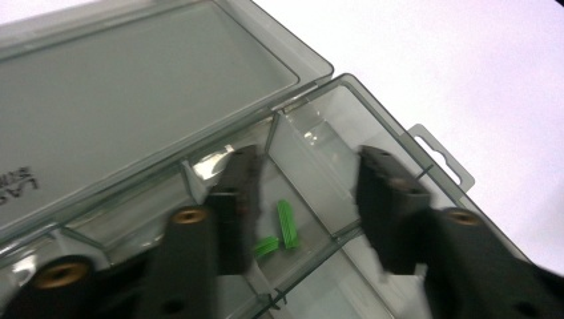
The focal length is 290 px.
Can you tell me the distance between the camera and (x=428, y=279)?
0.227 feet

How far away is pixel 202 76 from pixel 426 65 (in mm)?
174

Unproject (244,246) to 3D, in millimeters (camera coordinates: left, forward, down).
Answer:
(10, 78, 23)

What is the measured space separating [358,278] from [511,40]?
0.892 feet

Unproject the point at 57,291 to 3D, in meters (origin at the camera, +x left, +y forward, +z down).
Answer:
(0.041, 0.052, 0.024)

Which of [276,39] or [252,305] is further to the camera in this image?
[276,39]

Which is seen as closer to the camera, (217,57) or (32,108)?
(32,108)

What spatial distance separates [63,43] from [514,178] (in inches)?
11.95

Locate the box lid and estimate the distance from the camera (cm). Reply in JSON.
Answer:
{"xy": [135, 100], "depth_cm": 16.5}

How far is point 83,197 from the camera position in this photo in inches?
4.77

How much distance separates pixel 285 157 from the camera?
5.97 inches

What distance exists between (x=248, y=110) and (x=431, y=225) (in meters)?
0.123

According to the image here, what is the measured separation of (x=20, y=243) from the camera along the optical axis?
0.107 metres

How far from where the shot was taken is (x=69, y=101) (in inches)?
6.18

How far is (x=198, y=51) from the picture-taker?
18.8cm

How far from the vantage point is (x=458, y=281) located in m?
0.055

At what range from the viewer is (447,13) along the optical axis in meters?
0.266

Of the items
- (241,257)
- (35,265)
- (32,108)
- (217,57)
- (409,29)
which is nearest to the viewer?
(241,257)
